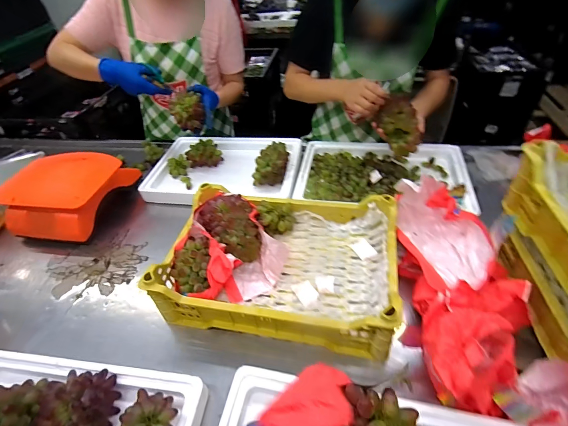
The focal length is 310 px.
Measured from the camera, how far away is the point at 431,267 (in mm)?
581

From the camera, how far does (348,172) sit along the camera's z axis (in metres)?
0.887

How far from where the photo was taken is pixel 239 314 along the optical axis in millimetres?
583

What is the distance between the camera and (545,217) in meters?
0.515

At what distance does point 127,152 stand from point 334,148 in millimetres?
791

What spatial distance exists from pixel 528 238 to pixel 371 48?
0.590 meters

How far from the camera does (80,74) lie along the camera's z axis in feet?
2.943

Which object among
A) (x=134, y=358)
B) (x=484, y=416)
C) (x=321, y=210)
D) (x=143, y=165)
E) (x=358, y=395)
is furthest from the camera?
(x=143, y=165)

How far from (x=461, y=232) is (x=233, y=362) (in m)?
0.507

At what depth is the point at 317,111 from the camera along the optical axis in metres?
1.041

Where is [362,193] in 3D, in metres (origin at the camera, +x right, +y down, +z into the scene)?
(0.207, -0.051, 0.826)

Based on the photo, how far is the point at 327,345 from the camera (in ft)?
1.847

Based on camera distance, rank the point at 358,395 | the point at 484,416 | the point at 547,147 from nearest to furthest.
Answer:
the point at 358,395 < the point at 484,416 < the point at 547,147

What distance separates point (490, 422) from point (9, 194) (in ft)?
3.600

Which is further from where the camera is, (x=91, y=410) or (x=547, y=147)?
(x=547, y=147)

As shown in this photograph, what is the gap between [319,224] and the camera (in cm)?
72.6

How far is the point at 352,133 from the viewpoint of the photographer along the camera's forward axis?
0.967m

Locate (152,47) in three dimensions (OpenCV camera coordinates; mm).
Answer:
(-377, -476, 895)

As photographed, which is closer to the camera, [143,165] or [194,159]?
[194,159]

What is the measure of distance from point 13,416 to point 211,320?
1.003 feet

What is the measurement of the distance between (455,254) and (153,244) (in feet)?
2.293

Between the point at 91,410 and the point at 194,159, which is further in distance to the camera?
the point at 194,159

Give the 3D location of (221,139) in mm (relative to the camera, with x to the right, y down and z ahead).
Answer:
(-202, -237, 1009)
